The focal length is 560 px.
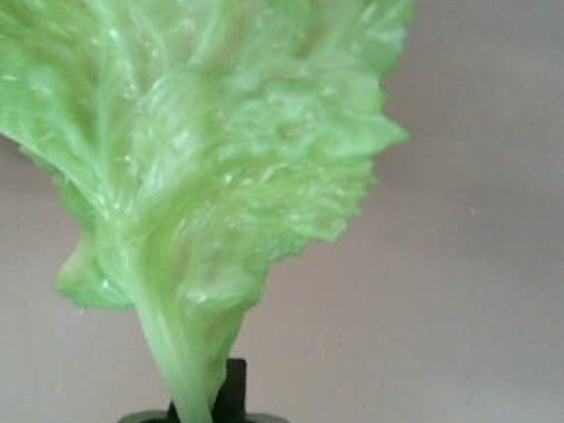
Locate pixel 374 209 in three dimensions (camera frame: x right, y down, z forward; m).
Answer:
(0.047, -0.001, 0.288)

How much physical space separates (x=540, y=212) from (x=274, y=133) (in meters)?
0.20

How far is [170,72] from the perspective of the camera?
133 mm

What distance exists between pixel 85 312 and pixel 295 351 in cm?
13.3

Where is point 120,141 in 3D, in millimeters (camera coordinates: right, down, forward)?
(-41, -17, 137)

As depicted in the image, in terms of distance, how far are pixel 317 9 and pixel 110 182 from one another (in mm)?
67

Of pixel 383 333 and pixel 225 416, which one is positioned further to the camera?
pixel 383 333

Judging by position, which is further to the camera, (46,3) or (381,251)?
(381,251)

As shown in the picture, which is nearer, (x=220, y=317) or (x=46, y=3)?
(x=46, y=3)

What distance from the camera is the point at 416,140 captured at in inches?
10.48

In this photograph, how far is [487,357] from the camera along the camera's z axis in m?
0.34

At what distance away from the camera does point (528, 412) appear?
360mm

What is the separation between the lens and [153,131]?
0.444 feet

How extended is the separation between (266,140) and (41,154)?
5.9cm

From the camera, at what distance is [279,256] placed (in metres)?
0.16

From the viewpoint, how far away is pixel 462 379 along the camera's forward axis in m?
0.35

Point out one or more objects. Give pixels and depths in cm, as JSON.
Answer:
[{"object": "leaf", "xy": [173, 101], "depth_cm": 13.3}]

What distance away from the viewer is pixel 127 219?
0.14 metres
